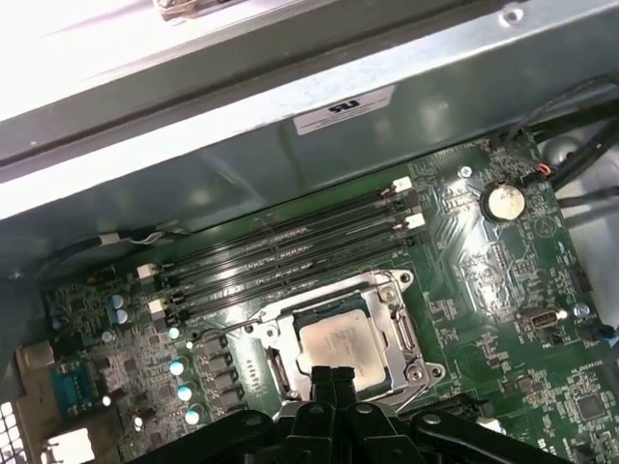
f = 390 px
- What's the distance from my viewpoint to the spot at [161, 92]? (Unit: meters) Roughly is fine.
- The spot at [161, 92] sits about 0.07m away.
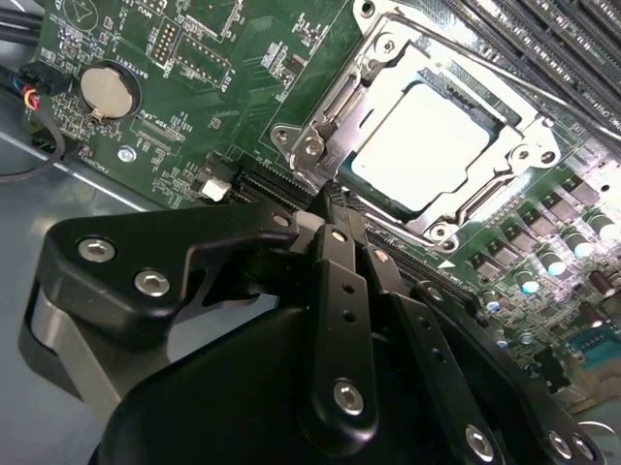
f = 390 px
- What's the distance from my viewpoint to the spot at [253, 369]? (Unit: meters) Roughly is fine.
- The spot at [253, 369] sits about 0.07m away.
